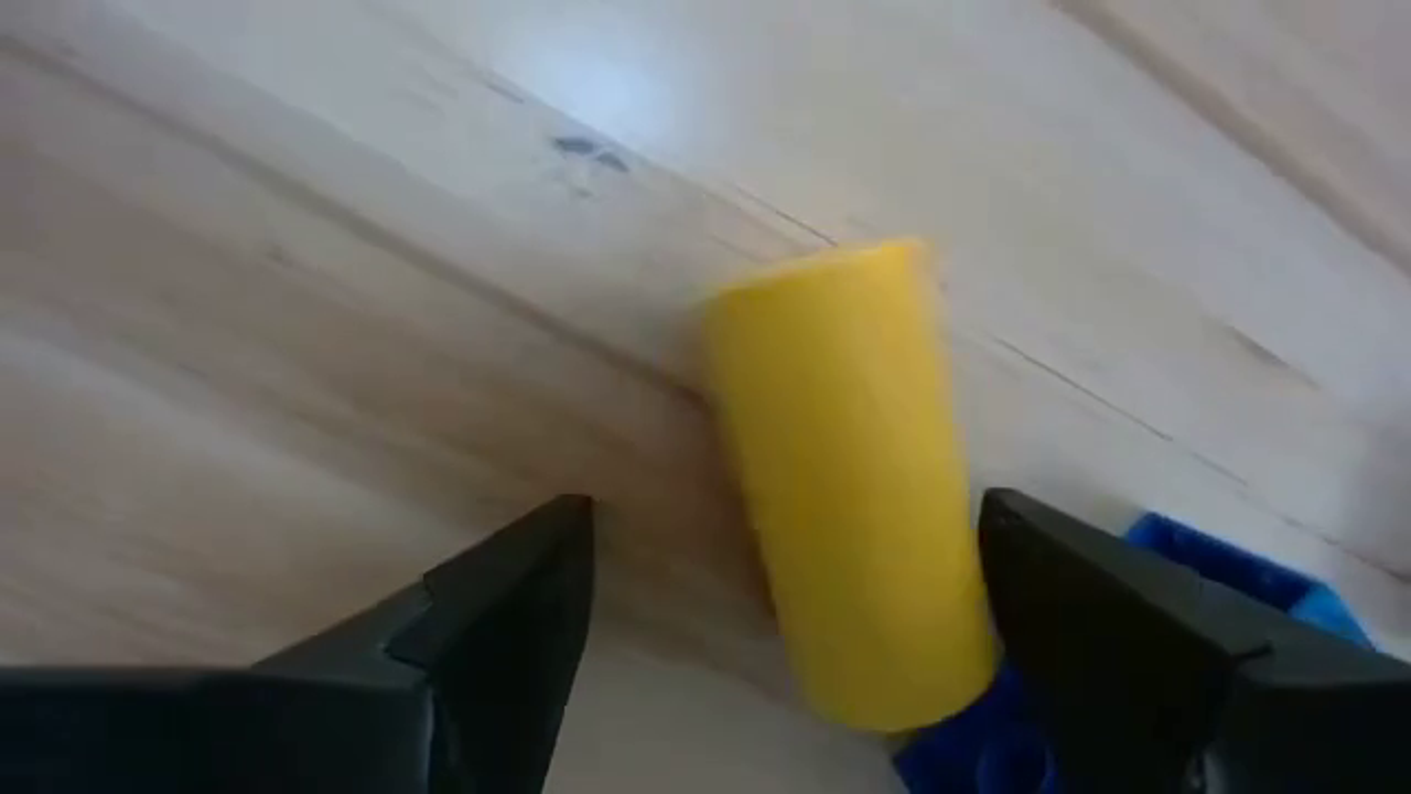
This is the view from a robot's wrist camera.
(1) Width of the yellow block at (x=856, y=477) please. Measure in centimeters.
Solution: Maybe 3.0 cm.
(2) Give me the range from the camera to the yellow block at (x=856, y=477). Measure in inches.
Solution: The camera is 3.5 in from the yellow block at (x=856, y=477).
